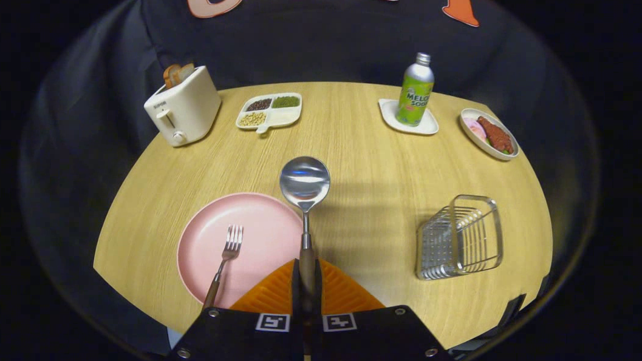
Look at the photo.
is the table at (x=364, y=155) further away than 200 mm from cam
(A) No
(B) Yes

B

Quick one: depth of the spoon at (x=305, y=198)?
(A) 445 mm
(B) 313 mm
(C) 155 mm
(D) 221 mm

C

distance from camera to the fork at (x=227, y=255)?
(A) 246 mm
(B) 143 mm
(C) 424 mm
(D) 729 mm

A

Say the depth of the point at (x=159, y=107).
(A) 154 mm
(B) 293 mm

B

How far from the camera would you say the point at (x=178, y=138) is?
(A) 372 mm
(B) 219 mm
(C) 1073 mm
(D) 632 mm

A

